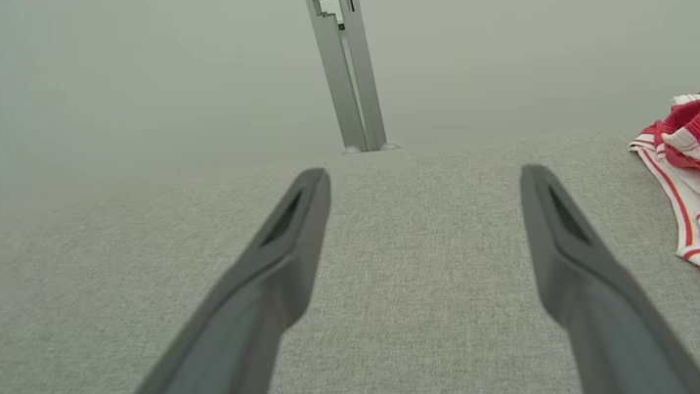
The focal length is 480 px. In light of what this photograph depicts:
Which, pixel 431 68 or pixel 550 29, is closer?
pixel 550 29

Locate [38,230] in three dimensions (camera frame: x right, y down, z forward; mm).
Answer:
(-304, 31, 516)

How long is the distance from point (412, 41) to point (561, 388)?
58.9 cm

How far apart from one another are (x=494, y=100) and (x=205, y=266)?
531 millimetres

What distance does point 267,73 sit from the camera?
805mm

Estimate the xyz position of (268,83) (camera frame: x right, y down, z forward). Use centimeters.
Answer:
(-13.4, -18.9, 81.5)

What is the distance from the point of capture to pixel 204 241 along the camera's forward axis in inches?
16.32

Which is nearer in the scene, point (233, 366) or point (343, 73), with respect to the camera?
point (233, 366)

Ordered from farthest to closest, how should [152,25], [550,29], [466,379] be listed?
[152,25], [550,29], [466,379]

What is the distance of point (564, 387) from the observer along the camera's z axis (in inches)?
9.18

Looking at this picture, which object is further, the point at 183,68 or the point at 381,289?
the point at 183,68

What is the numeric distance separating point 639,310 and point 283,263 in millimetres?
57

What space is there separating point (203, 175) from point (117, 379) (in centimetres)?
27.5

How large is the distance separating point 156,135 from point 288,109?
0.26 metres

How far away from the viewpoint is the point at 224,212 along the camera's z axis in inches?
17.83

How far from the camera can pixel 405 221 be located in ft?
1.23

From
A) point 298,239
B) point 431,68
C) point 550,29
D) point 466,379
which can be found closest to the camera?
point 298,239

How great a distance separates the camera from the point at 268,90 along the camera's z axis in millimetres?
822

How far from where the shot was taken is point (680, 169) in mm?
341

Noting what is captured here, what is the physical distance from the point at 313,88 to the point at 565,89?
405mm

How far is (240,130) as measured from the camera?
34.53 inches

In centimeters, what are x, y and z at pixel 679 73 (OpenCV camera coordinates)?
(49.4, -18.1, 65.5)

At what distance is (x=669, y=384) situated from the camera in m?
0.06
